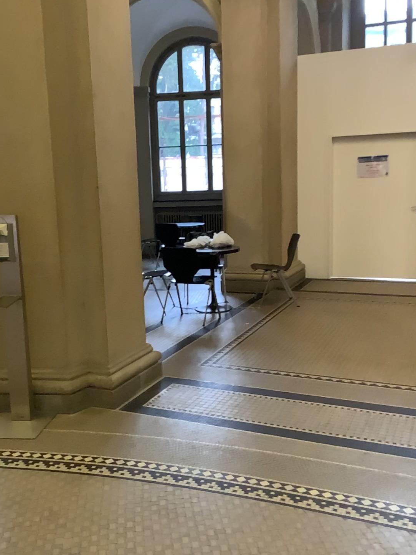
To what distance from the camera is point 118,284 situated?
14.1 ft

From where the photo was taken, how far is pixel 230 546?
2582 millimetres

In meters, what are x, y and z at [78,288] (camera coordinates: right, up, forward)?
(-0.88, -0.07, 4.10)

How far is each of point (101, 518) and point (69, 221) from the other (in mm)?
1980

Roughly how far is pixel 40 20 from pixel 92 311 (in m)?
1.90

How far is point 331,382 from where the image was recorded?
4486 millimetres

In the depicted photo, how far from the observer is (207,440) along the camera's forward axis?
361cm

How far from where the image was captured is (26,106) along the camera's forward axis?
3.85m

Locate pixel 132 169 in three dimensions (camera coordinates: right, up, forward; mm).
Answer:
(-546, 782, 4427)

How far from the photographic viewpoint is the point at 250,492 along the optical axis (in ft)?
9.88

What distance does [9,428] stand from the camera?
3.80 metres

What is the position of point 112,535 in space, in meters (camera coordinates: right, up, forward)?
(-0.42, -1.13, 2.67)

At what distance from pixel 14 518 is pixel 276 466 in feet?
4.40

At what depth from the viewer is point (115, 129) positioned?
4186mm

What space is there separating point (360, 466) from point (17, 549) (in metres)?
1.75

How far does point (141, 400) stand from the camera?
427cm

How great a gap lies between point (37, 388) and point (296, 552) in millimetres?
2206
